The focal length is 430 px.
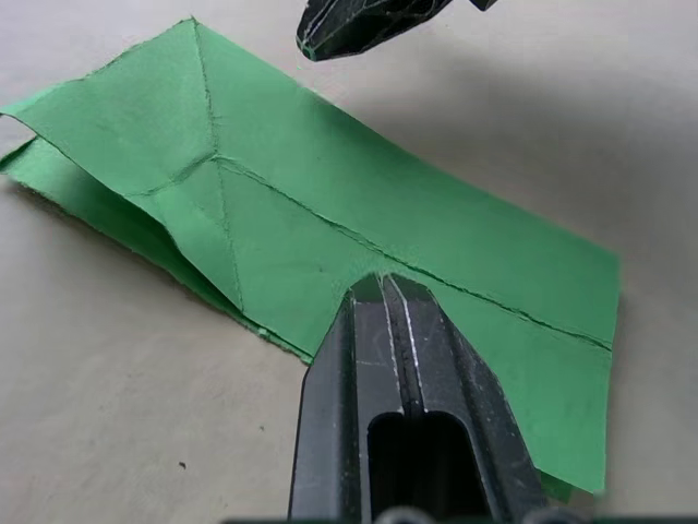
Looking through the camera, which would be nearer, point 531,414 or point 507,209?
point 531,414

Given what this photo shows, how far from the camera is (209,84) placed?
121 mm

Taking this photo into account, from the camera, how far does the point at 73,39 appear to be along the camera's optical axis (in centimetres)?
12.5

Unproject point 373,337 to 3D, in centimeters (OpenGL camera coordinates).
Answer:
(0.4, -1.2, -7.0)

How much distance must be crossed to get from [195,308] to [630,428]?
10.5 centimetres

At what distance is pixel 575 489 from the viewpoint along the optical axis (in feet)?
0.300

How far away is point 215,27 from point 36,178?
0.269ft

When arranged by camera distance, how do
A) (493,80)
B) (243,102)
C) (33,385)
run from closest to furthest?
(33,385) → (243,102) → (493,80)

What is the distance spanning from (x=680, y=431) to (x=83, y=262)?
14.7 cm

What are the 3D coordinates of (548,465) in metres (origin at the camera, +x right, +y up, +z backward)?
(0.041, -0.042, -0.088)

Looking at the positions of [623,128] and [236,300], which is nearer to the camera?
[236,300]

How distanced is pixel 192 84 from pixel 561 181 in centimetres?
12.2

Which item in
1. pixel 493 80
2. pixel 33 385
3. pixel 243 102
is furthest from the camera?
pixel 493 80

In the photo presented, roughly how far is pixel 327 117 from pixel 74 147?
0.067 metres

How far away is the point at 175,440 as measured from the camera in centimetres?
8.4

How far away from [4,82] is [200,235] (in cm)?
6.7

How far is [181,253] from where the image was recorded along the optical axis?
0.098 metres

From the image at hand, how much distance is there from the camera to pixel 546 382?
0.100 metres

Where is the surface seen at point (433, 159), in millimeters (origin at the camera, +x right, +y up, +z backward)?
(27, 33, -139)

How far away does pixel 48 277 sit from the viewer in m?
0.094

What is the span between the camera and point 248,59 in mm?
133

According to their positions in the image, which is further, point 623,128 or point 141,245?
point 623,128

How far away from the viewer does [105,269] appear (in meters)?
0.097
